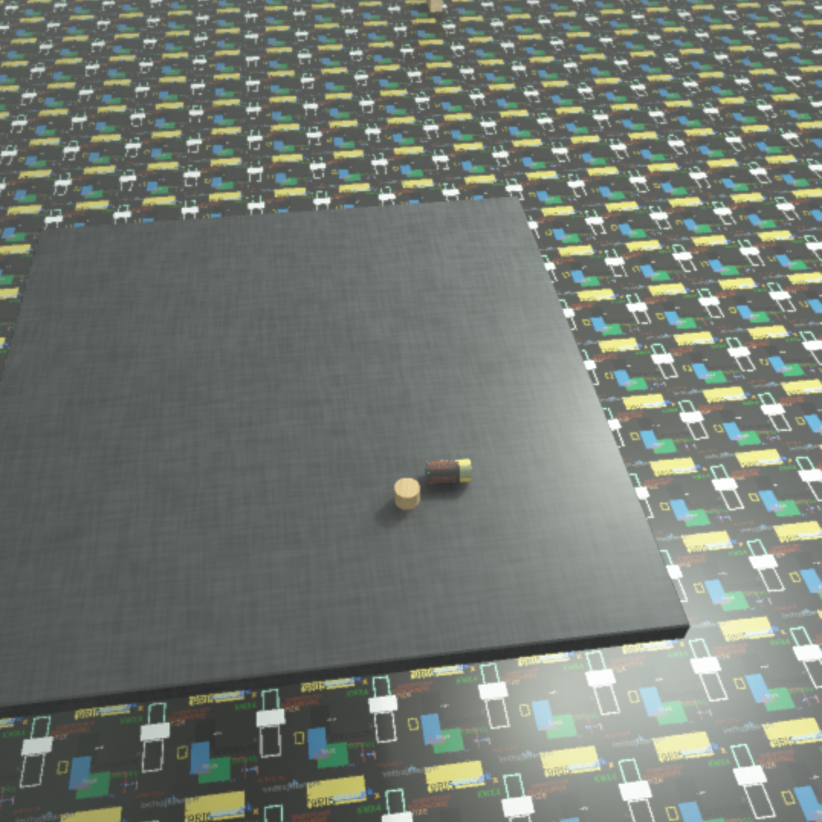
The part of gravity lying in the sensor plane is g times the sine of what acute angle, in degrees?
~43 degrees
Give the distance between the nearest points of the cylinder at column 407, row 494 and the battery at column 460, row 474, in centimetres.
~1.6 centimeters
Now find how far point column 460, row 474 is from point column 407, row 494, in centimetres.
~6.9 centimeters
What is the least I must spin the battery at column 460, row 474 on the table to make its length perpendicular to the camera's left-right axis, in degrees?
~85 degrees
